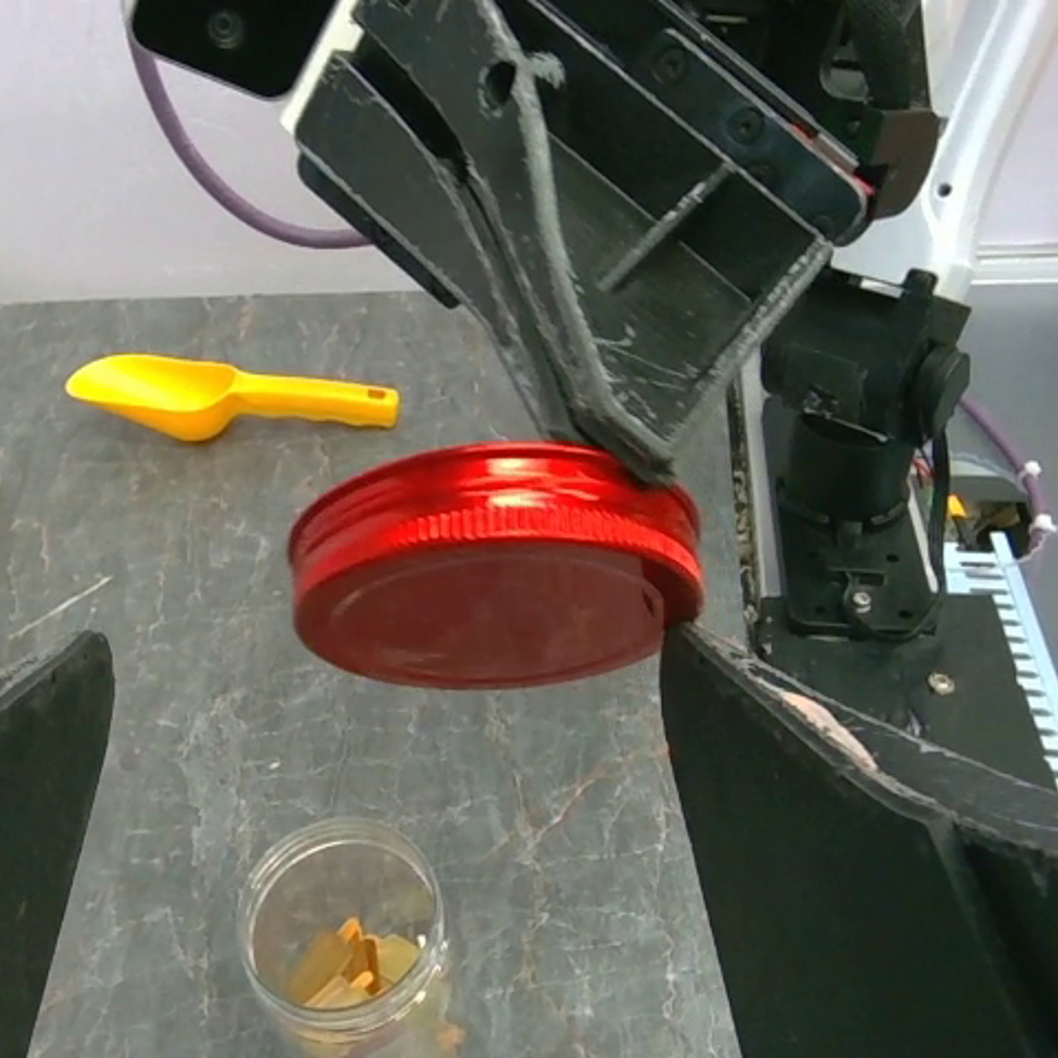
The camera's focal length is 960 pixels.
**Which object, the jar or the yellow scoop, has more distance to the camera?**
The yellow scoop

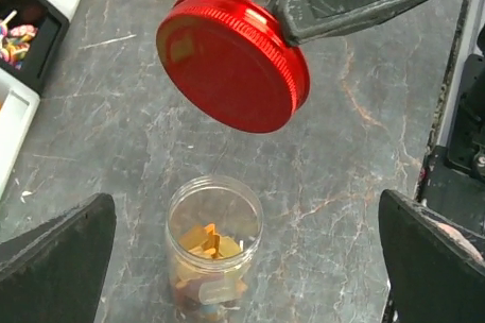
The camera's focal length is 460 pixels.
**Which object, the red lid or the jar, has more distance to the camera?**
The jar

